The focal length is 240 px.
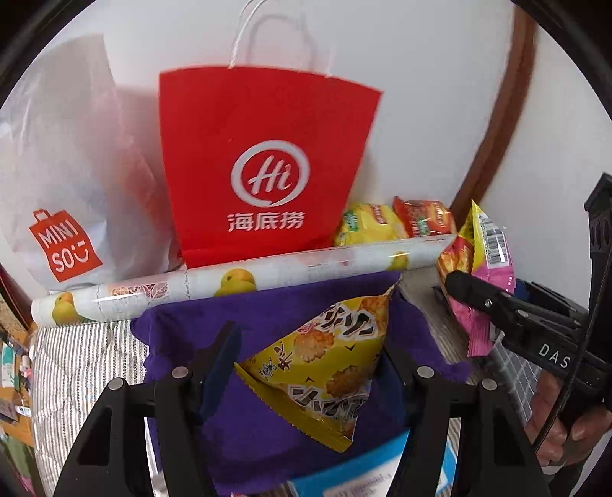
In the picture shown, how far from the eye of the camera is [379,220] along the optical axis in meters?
0.418

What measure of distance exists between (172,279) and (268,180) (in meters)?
0.155

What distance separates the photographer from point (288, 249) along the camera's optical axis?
33.6 cm

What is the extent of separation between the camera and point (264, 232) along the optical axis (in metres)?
0.303

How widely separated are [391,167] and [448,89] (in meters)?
0.229

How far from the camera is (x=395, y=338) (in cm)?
28.6

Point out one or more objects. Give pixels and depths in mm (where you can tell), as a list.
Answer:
- red paper bag (267, 153): 218 mm
- blue box (383, 466)
- white Miniso bag (65, 192)
- yellow rice-cracker bag (329, 345): 85 mm
- purple cloth (267, 309): 287 mm
- pink bag (489, 264): 119 mm

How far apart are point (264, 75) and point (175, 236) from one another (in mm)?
243

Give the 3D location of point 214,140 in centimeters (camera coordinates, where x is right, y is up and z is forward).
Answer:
(-8.3, 11.8, 19.0)

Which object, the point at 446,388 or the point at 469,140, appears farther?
the point at 469,140

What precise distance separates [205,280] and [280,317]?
0.338 ft

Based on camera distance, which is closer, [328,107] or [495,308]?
[495,308]

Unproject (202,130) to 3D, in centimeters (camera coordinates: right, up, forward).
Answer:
(-9.2, 12.5, 17.8)

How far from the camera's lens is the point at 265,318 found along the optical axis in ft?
0.937

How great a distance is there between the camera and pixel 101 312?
0.674 ft

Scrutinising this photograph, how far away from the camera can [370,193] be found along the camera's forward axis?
0.466m

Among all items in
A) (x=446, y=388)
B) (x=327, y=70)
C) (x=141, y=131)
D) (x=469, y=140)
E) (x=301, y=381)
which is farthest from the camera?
(x=469, y=140)

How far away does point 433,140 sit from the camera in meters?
0.402
